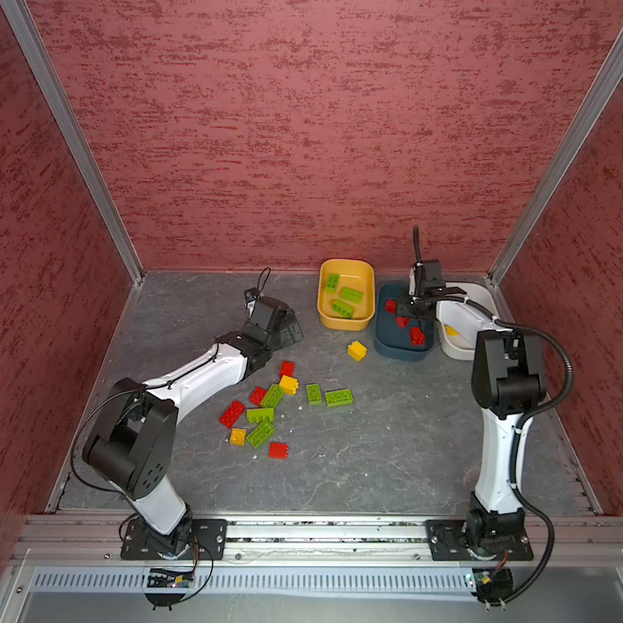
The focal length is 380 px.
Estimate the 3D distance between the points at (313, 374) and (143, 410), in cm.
55.9
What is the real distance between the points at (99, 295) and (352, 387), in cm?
74.8
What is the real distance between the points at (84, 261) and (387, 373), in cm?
84.7
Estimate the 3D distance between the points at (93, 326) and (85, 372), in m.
0.127
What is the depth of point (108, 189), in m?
1.038
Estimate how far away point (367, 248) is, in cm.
119.4
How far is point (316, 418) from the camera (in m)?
0.927
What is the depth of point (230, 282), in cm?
121.9
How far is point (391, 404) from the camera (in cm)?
95.2
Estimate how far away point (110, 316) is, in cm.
111.2
